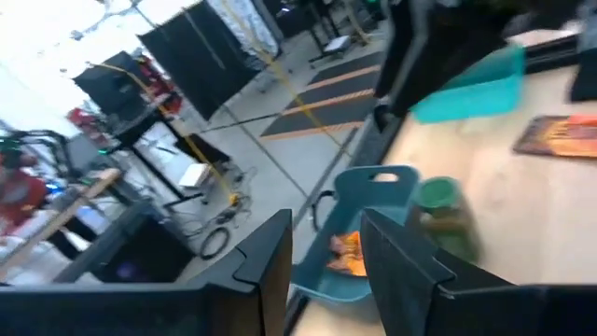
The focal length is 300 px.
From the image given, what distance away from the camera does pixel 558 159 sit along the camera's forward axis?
38.8 centimetres

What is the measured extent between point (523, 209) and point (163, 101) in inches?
118.46

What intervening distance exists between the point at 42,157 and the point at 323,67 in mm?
3513

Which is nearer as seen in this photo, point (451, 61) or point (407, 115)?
point (451, 61)

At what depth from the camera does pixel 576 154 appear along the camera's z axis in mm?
372

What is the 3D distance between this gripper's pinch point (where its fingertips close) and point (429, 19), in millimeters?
146

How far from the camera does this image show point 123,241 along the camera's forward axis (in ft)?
6.670

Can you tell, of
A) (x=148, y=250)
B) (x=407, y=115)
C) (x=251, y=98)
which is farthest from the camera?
(x=251, y=98)

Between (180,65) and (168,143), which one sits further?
(180,65)

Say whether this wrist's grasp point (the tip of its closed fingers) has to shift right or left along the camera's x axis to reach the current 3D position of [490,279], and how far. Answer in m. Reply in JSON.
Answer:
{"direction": "right", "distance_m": 0.027}

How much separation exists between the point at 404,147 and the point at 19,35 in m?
4.943

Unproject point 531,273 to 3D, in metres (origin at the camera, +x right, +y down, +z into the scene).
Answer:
(0.237, 0.105, 0.308)

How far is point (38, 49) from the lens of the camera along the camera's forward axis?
3.716m

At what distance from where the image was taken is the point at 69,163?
2.417 m

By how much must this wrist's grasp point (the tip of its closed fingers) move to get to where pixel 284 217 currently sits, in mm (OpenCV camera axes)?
(-15, -5, -14)

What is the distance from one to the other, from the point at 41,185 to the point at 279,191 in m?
2.141

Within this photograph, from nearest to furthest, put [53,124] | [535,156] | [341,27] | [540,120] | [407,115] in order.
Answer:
[535,156] → [540,120] → [407,115] → [53,124] → [341,27]

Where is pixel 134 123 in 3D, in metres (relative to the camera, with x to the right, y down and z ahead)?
(-1.454, -0.414, 2.631)

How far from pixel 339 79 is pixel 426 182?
3615 millimetres

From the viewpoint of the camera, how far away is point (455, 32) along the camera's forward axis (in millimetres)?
188

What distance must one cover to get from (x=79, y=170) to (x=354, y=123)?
2.335m

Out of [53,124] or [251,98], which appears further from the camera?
[251,98]

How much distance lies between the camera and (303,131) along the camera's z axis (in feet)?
10.327

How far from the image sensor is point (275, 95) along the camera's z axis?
470.1 cm

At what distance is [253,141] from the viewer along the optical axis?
12.085ft

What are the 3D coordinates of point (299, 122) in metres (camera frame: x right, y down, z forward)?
(-0.010, -0.536, 3.366)

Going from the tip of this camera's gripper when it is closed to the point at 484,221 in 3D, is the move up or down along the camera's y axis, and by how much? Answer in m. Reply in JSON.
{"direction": "down", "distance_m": 0.045}
